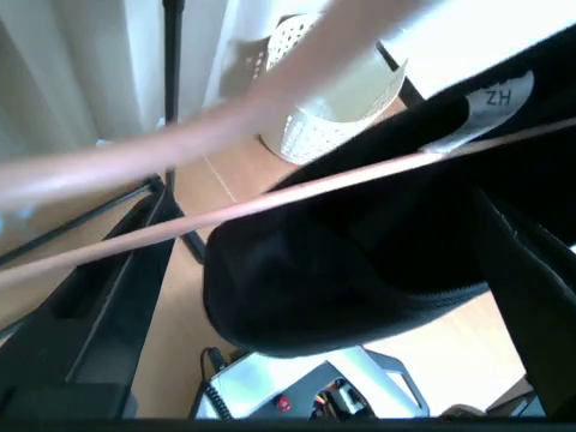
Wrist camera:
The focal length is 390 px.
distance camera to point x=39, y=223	1064 millimeters
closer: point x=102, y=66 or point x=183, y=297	point x=102, y=66
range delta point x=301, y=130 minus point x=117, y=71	291 millimeters
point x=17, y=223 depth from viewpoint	1049 millimeters
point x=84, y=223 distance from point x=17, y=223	163 millimeters
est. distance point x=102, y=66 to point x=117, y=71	36 millimeters
